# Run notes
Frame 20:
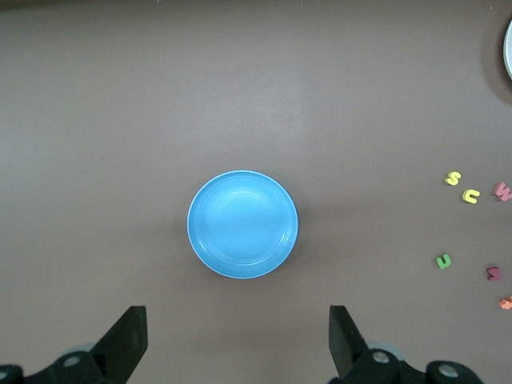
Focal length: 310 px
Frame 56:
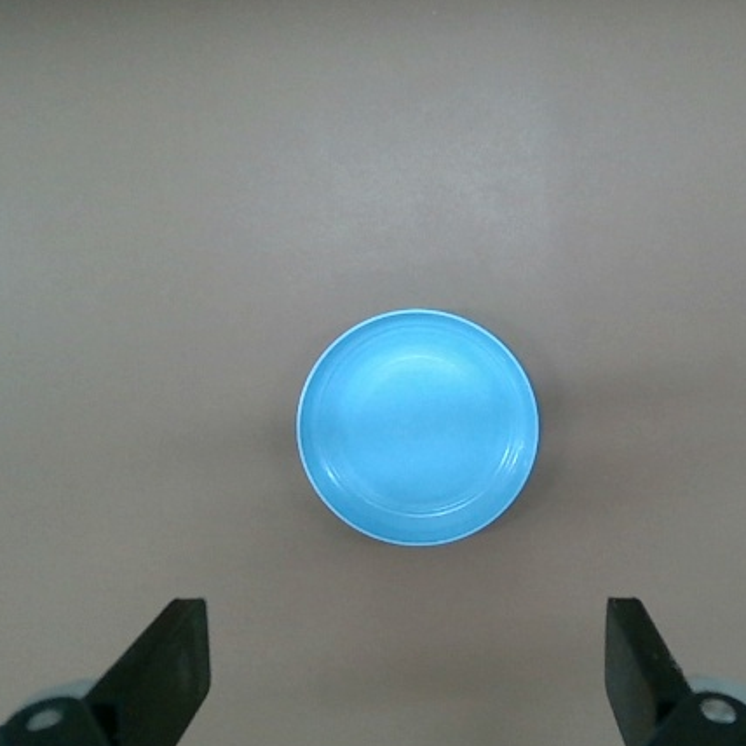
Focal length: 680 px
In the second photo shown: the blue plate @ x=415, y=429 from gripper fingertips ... 16.1 inches
